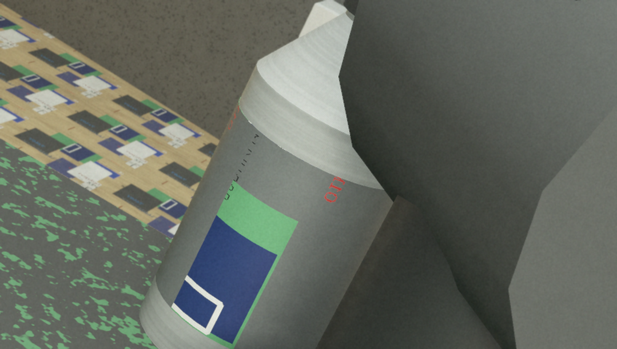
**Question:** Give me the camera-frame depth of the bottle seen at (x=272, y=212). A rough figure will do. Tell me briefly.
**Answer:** 17in from the camera.

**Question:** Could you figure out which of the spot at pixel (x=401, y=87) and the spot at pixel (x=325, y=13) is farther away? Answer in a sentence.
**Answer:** That's the spot at pixel (x=325, y=13).

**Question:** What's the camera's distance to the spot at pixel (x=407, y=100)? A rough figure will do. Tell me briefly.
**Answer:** Depth: 13in.

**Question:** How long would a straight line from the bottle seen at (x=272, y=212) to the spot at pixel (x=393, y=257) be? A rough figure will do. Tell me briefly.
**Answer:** Roughly 4in.

